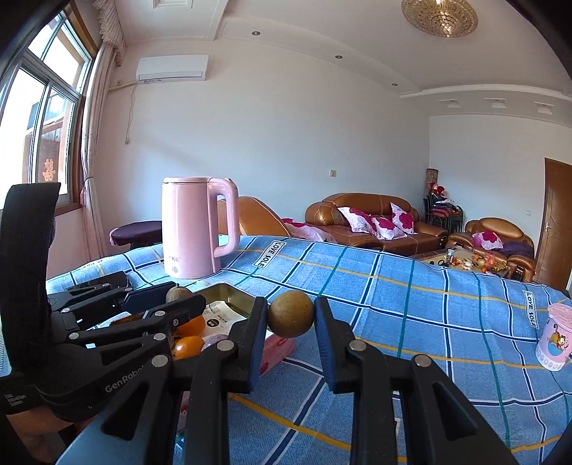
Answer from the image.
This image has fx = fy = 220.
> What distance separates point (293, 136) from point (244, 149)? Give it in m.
roughly 0.63 m
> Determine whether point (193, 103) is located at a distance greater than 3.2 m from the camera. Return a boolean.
false
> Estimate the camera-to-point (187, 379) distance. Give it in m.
Maybe 0.06 m.
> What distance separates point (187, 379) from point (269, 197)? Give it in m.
~2.50 m
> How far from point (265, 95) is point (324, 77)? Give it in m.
Roughly 0.95 m.
